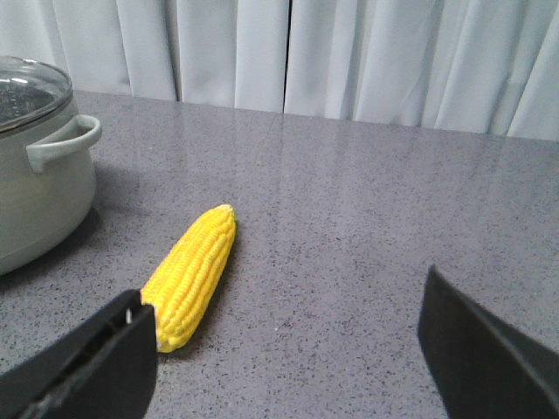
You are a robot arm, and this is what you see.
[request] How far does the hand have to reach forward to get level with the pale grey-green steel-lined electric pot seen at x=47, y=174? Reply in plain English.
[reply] In the pointing direction, the distance still to close between the jaws and the pale grey-green steel-lined electric pot seen at x=47, y=174 is 25.2 cm.
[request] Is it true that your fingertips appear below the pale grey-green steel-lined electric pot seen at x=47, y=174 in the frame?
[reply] Yep.
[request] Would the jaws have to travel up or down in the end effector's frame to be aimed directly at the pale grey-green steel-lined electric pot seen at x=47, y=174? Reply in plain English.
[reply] In the gripper's own frame, pointing straight at the pale grey-green steel-lined electric pot seen at x=47, y=174 requires the gripper to move down.
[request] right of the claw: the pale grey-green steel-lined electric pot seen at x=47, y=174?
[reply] Nope
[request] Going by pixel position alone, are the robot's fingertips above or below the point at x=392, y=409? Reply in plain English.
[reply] The robot's fingertips appear above the point at x=392, y=409 in the shot.
